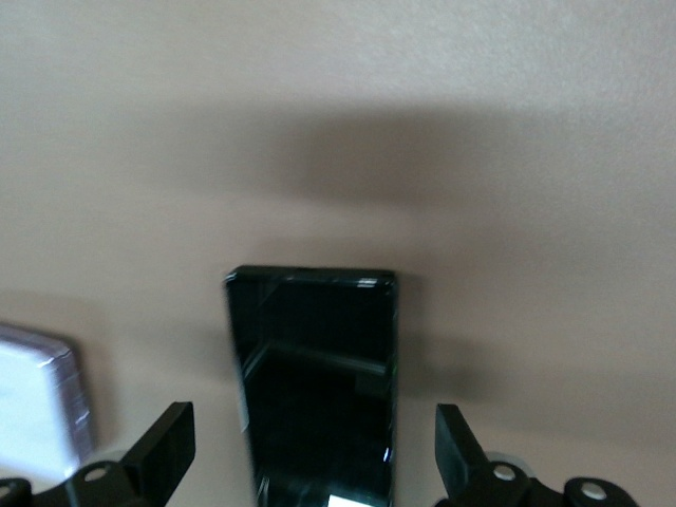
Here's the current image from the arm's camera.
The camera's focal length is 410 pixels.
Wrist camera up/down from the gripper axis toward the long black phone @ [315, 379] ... Up
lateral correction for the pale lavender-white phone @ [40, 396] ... Left
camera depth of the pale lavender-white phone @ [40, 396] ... 0.209m
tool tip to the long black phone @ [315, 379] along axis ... 0.008m
